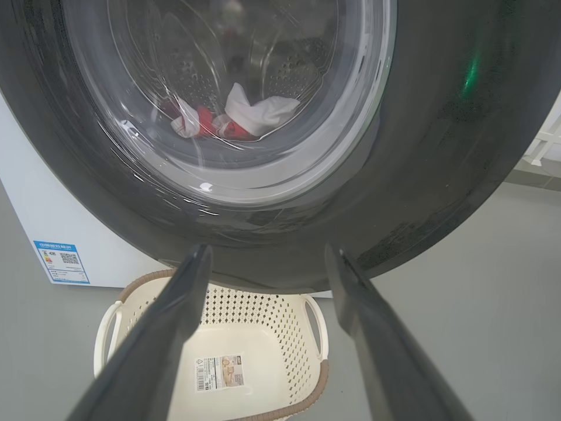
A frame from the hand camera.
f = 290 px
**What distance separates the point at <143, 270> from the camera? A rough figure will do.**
52 centimeters

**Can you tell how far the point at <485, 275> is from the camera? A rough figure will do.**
79 centimeters

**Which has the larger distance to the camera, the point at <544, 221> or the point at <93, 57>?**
the point at <544, 221>

